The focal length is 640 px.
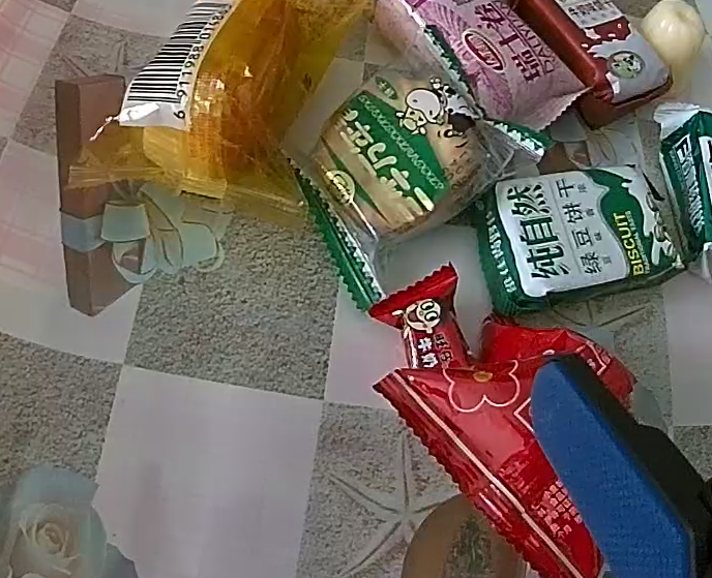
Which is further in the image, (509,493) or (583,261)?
(583,261)

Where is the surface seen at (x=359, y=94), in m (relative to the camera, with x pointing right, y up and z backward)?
(0.002, 0.062, -0.199)

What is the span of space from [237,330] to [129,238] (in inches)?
1.90

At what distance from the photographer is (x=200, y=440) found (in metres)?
0.180

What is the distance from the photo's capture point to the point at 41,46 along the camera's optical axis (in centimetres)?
20.9

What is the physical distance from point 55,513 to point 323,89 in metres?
0.164

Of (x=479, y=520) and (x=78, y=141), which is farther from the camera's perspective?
(x=78, y=141)

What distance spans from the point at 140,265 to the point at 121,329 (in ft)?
0.075

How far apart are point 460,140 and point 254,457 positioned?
4.39 inches

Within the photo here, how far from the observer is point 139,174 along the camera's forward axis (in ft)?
0.600

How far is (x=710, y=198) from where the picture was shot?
0.209 meters

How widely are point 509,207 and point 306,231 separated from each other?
6.7 cm

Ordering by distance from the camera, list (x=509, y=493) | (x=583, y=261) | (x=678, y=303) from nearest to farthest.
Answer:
(x=509, y=493), (x=583, y=261), (x=678, y=303)

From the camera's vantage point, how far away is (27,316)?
0.182 meters

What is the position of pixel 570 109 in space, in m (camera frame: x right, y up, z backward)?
(0.092, 0.071, -0.248)

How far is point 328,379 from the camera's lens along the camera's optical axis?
0.193 m

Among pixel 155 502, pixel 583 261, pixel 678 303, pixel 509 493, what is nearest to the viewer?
pixel 509 493

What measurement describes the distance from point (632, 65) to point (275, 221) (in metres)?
0.155

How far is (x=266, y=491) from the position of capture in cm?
17.8

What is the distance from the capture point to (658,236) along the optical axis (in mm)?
201

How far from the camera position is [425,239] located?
21.4 centimetres

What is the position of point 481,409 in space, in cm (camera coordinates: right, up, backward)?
(3.1, -3.0, -15.1)

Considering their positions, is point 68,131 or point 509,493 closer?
point 509,493
